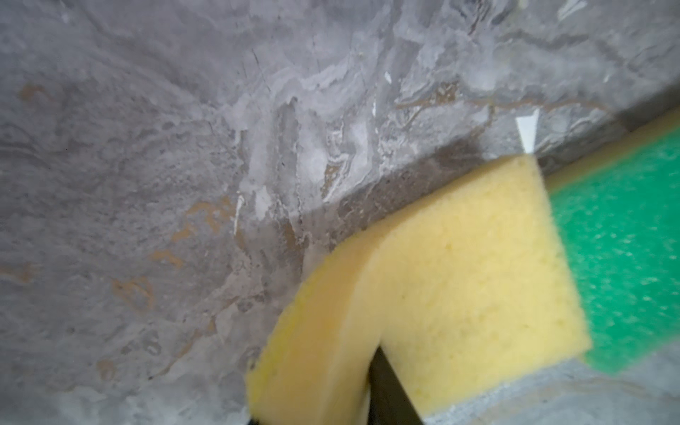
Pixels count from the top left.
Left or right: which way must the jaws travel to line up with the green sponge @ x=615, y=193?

Should be right.

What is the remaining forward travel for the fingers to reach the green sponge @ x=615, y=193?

It's 0.015m.

